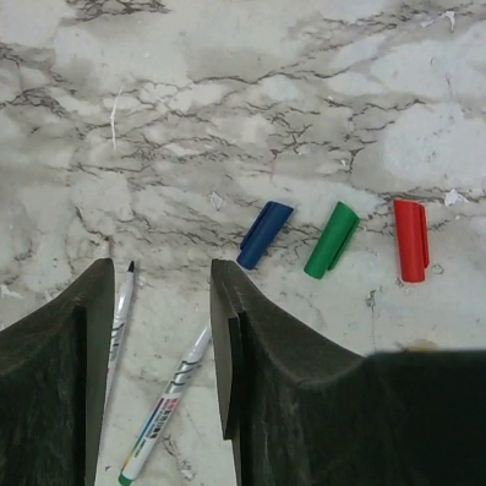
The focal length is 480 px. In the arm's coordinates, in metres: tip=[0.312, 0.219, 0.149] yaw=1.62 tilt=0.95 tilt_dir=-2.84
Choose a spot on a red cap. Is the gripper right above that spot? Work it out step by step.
Red cap: pixel (409, 213)
Going straight down, the gripper lands at: (242, 247)
Gap right in the image ≈ 0.084 m
Gap up in the image ≈ 0.018 m
Image right, in the arm's axes = (cos(yaw), sin(yaw)) = (cos(1.62), sin(1.62)) = (-0.049, 0.999)
Image up, in the arm's axes = (-sin(yaw), cos(yaw)) = (-0.999, -0.049)
Move = gap right × image right + gap up × image up = 0.084 × (-0.049, 0.999) + 0.018 × (-0.999, -0.049) = (-0.022, 0.083) m
New position = tip + move = (0.312, 0.219) + (-0.022, 0.083) = (0.290, 0.302) m
Length of the move = √((-0.022)² + 0.083²) = 0.086 m
Lined up (within 0.02 m)? 0.086 ≥ 0.02, so no
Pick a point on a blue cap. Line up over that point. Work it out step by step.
Blue cap: pixel (276, 213)
Going straight down, the gripper lands at: (242, 247)
Gap right in the image ≈ 0.019 m
Gap up in the image ≈ 0.019 m
Image right, in the arm's axes = (cos(yaw), sin(yaw)) = (cos(1.62), sin(1.62)) = (-0.049, 0.999)
Image up, in the arm's axes = (-sin(yaw), cos(yaw)) = (-0.999, -0.049)
Move = gap right × image right + gap up × image up = 0.019 × (-0.049, 0.999) + 0.019 × (-0.999, -0.049) = (-0.020, 0.018) m
New position = tip + move = (0.312, 0.219) + (-0.020, 0.018) = (0.292, 0.237) m
Length of the move = √((-0.020)² + 0.018²) = 0.027 m
Lined up to begin with (within 0.02 m)? 0.027 ≥ 0.02, so no
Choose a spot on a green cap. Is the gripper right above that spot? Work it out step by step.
Green cap: pixel (344, 222)
Going straight down, the gripper lands at: (242, 247)
Gap right in the image ≈ 0.054 m
Gap up in the image ≈ 0.014 m
Image right, in the arm's axes = (cos(yaw), sin(yaw)) = (cos(1.62), sin(1.62)) = (-0.049, 0.999)
Image up, in the arm's axes = (-sin(yaw), cos(yaw)) = (-0.999, -0.049)
Move = gap right × image right + gap up × image up = 0.054 × (-0.049, 0.999) + 0.014 × (-0.999, -0.049) = (-0.017, 0.053) m
New position = tip + move = (0.312, 0.219) + (-0.017, 0.053) = (0.295, 0.272) m
Length of the move = √((-0.017)² + 0.053²) = 0.056 m
Lined up (within 0.02 m)? 0.056 ≥ 0.02, so no
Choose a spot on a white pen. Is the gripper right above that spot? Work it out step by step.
White pen: pixel (167, 403)
Going straight down, the gripper lands at: (242, 247)
Gap right in the image ≈ -0.047 m
Gap up in the image ≈ -0.092 m
Image right, in the arm's axes = (cos(yaw), sin(yaw)) = (cos(1.62), sin(1.62)) = (-0.049, 0.999)
Image up, in the arm's axes = (-sin(yaw), cos(yaw)) = (-0.999, -0.049)
Move = gap right × image right + gap up × image up = -0.047 × (-0.049, 0.999) + (-0.092) × (-0.999, -0.049) = (0.094, -0.042) m
New position = tip + move = (0.312, 0.219) + (0.094, -0.042) = (0.406, 0.177) m
Length of the move = √(0.094² + (-0.042)²) = 0.103 m
Lined up (within 0.02 m)? 0.103 ≥ 0.02, so no
